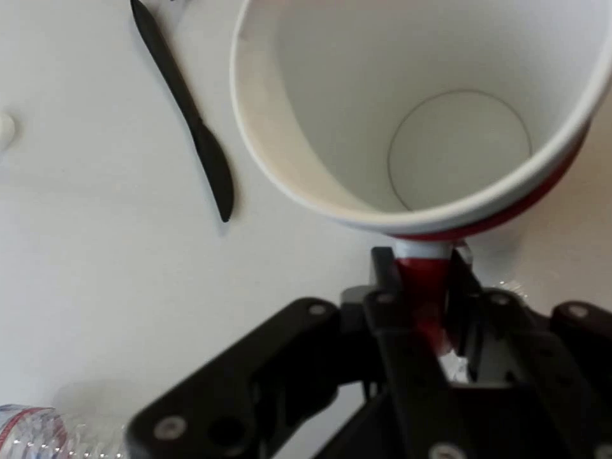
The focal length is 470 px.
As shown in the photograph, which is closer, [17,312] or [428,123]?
[428,123]

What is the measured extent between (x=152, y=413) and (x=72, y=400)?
0.871 ft

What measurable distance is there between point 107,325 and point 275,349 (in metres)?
0.24

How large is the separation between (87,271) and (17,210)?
7.2 centimetres

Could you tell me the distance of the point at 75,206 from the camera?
0.32 meters

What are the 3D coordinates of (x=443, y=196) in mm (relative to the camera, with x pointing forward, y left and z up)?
(209, -62, 15)

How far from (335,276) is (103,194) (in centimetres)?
16.3

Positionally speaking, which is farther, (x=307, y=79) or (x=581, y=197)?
(x=581, y=197)

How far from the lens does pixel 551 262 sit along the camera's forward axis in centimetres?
22.9

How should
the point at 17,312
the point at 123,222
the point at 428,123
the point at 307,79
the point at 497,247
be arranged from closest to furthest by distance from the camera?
1. the point at 307,79
2. the point at 428,123
3. the point at 497,247
4. the point at 123,222
5. the point at 17,312

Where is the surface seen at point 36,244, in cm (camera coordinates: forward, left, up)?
(32.6, 18.2, -1.0)

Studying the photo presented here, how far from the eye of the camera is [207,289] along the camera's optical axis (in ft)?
0.94

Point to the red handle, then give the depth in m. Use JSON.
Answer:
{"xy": [424, 293], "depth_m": 0.151}

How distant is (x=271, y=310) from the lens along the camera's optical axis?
0.27 m

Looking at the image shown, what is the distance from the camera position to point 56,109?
0.33 meters

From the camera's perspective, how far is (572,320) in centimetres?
11.4

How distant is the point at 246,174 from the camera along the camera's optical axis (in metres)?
0.28

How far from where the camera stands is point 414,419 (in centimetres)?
7.5
